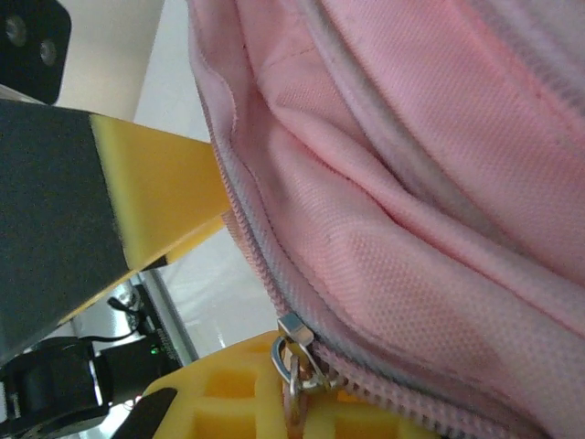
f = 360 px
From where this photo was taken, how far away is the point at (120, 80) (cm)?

About 49.0cm.

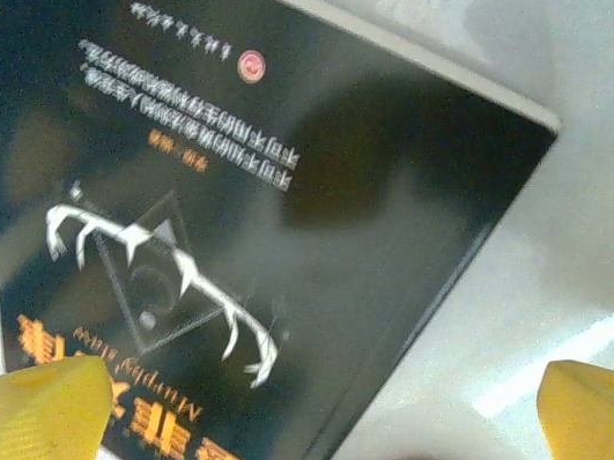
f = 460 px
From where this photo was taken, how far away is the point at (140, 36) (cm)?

About 10.9cm.

